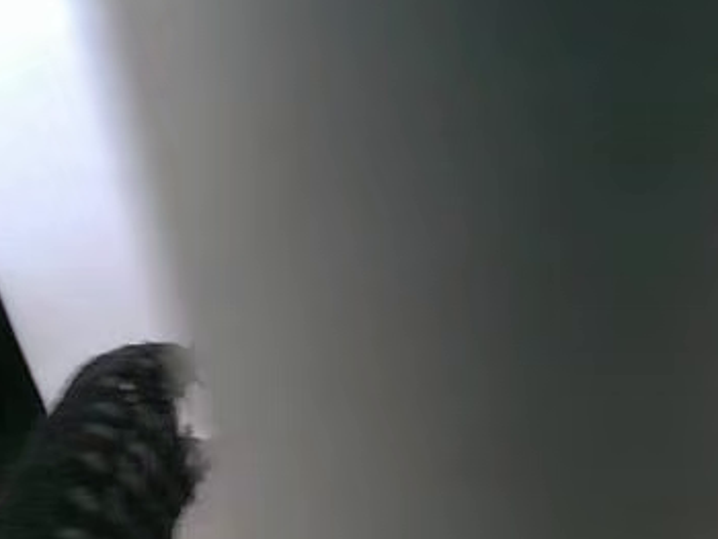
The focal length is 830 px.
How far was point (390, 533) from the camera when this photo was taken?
0.196 ft

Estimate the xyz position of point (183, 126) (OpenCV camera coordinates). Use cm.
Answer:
(-1.2, -1.0, 5.8)

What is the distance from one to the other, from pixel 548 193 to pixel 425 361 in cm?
1.3

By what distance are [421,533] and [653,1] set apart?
37mm

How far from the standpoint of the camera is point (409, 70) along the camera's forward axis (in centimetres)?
4.7

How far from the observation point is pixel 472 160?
48mm

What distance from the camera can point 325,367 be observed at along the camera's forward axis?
5.6cm

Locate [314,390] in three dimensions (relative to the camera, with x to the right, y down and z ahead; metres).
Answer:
(-0.003, 0.009, 0.058)

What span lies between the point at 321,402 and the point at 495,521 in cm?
1.5

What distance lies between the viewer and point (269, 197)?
0.178 feet

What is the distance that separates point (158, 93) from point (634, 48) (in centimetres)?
3.1

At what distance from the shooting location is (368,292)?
5.3 cm

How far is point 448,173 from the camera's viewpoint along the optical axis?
0.158 feet

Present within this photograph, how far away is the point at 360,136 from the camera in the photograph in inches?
1.94

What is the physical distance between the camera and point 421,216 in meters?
0.05

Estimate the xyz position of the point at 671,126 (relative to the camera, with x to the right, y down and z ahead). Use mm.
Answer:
(17, -8, 46)
